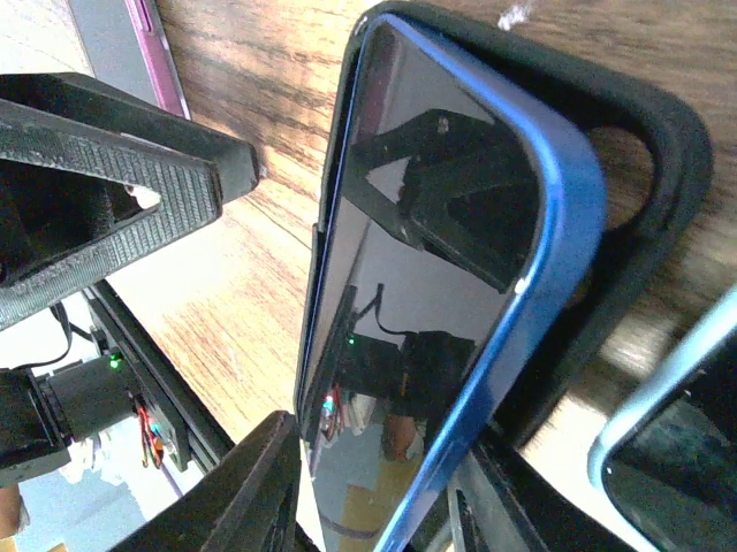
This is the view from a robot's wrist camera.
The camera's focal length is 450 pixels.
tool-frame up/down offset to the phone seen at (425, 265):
Up 42 millimeters.
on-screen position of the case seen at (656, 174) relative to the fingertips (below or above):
Above.
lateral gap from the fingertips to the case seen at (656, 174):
Right 44 millimeters.
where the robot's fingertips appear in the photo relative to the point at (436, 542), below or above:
Above.
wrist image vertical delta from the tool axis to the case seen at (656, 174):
Up 56 millimeters.
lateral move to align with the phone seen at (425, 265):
Right 8 millimeters.
